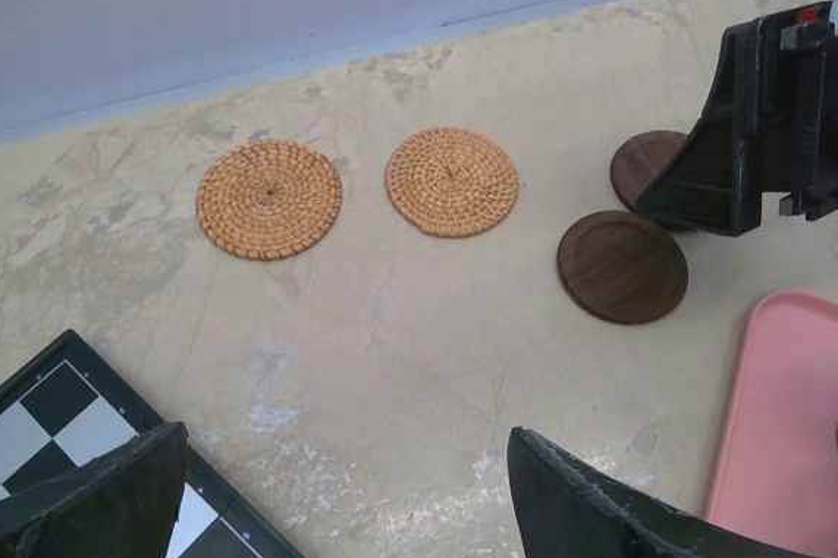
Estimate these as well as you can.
If this photo were printed as a transparency, would the dark brown coaster at column 621, row 266 appear on the right or left when viewed face-up?
Options: right | left

right

Imagine arms parked at each side of the frame. Which arm, right or left, would need to stretch less to reach the pink tray at column 774, row 491?
Options: left | right

right

If the hand sits mid-frame, which side of it, right or left, has more room to spare because of the woven coaster at column 269, row 200?
Options: right | left

right

